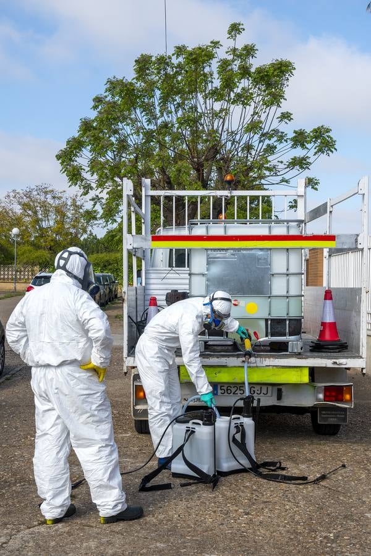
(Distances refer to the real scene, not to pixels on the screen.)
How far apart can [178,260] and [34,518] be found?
475 centimetres

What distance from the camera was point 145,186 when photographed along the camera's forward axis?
8617 millimetres

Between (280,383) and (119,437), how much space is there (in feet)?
6.10

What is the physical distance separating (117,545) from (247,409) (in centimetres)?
190

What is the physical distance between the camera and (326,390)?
20.6ft

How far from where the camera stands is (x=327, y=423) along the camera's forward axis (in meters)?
6.56

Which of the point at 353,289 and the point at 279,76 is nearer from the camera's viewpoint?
the point at 353,289

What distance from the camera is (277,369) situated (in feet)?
20.1

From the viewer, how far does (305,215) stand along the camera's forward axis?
879 centimetres

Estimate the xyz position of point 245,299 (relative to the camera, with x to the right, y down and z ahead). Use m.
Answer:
(0.59, 0.21, 6.70)

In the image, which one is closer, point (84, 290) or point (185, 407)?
point (84, 290)

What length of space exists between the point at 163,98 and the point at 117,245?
495 cm

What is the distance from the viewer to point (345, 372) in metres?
6.34

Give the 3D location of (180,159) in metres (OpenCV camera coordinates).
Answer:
(-0.15, -3.34, 19.06)

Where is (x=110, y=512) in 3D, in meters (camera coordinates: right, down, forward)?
(-0.49, 1.52, 4.38)

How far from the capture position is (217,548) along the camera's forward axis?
4.00 meters

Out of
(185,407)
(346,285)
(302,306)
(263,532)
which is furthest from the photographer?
(346,285)

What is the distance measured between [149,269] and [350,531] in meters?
4.67

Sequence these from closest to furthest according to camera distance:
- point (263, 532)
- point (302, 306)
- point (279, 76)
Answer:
point (263, 532) → point (302, 306) → point (279, 76)

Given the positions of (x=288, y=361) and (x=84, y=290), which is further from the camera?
(x=288, y=361)

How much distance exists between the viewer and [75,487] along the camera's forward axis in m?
5.24

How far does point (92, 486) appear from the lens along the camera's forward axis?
4355mm

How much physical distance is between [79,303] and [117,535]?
1482 millimetres
